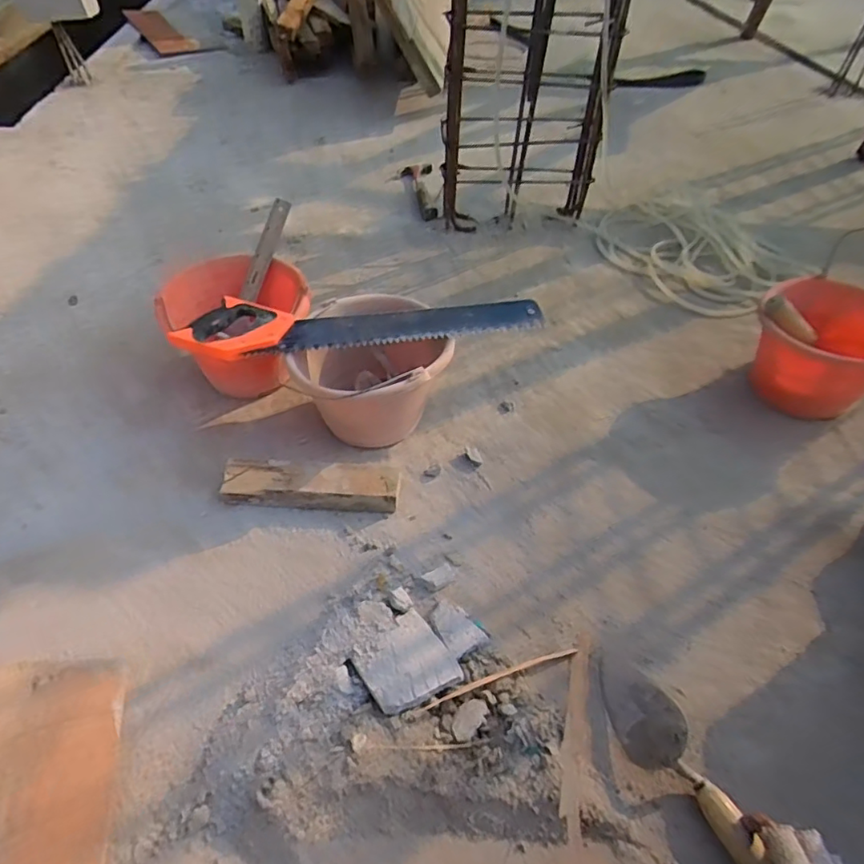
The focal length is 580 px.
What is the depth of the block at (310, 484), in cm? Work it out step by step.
Opposite edges: (222, 480), (399, 490)
Physical span ≈ 26.7 cm
Span in pixels = √((399 − 222)² + (490 − 480)²) = 177 px
Distance from the camera = focal length × physical span ÷ span in pixels = 580 × 26.7 ÷ 177 = 87.5 cm
